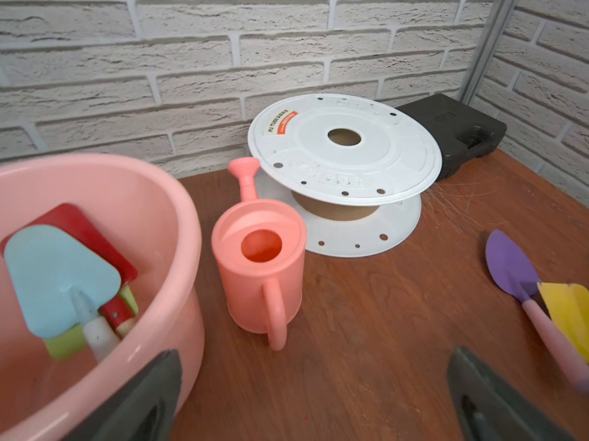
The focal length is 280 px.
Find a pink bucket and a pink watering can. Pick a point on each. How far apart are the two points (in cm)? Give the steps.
Pink bucket: at (134, 201), depth ≈ 25.5 cm
Pink watering can: at (259, 236), depth ≈ 28.7 cm
Difference in the image plane ≈ 11.3 cm
Depth difference = 28.7 − 25.5 = 3.2 cm
Straight-line distance = √(difference in the image plane² + depth difference²) = √(11.3² + 3.2²) = 11.7 cm
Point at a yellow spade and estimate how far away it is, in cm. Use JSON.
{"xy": [569, 301], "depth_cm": 36.7}
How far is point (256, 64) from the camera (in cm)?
48.0
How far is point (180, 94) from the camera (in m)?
0.457
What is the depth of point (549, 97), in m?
0.591
